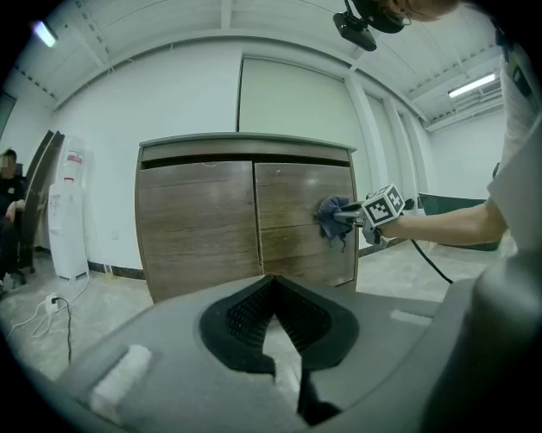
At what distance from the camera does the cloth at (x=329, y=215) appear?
Approx. 39.3 cm.
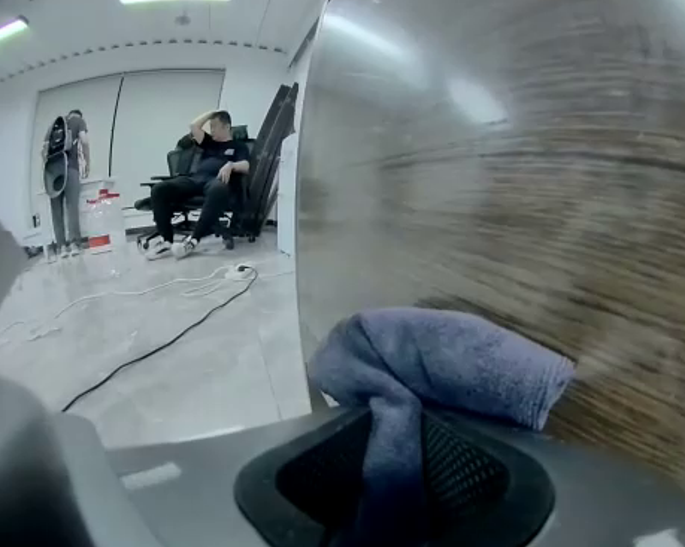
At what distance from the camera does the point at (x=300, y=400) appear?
Approx. 41.7 cm.
